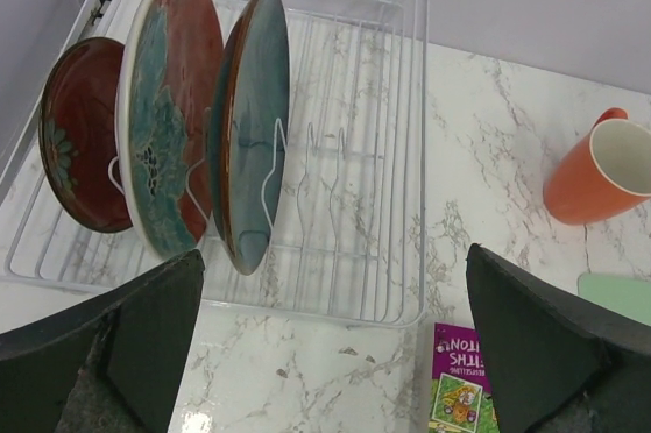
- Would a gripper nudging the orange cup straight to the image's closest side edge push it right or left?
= right
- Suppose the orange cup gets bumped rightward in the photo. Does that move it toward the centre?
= no
